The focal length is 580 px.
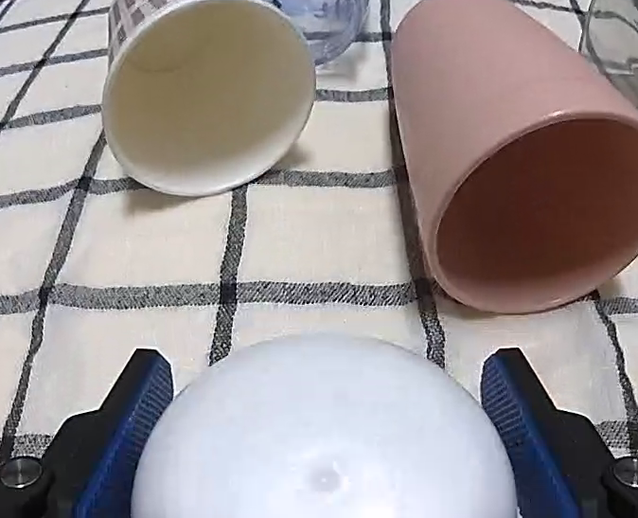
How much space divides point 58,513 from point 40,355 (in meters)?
0.107

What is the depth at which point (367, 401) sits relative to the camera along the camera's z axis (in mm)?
86

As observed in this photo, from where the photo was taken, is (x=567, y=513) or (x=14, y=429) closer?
(x=567, y=513)

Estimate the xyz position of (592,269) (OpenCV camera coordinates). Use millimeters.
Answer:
(86, 4, 169)

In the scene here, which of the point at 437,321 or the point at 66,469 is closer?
the point at 66,469

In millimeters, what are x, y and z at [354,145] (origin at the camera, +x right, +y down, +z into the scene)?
(14, -45, 228)

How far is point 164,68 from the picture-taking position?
17.3 cm

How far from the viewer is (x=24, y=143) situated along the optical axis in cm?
22.9

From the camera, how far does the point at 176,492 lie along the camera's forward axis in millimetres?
78

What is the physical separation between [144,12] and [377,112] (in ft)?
0.355

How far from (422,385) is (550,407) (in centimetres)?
2.5

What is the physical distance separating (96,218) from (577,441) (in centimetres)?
17.5

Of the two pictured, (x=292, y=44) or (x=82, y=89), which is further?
(x=82, y=89)

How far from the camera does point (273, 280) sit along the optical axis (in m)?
0.185

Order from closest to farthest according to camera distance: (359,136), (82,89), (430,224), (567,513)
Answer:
(567,513)
(430,224)
(359,136)
(82,89)

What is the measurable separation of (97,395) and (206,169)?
0.090 meters

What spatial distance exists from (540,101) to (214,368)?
0.098 m

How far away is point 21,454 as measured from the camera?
14.4 centimetres

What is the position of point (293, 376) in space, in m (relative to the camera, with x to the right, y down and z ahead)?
(-0.004, 0.018, 0.089)

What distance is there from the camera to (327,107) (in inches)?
9.57

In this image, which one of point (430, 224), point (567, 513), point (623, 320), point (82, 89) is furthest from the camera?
point (82, 89)

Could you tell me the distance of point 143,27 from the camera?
16.1 cm

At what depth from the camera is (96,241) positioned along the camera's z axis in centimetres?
19.4
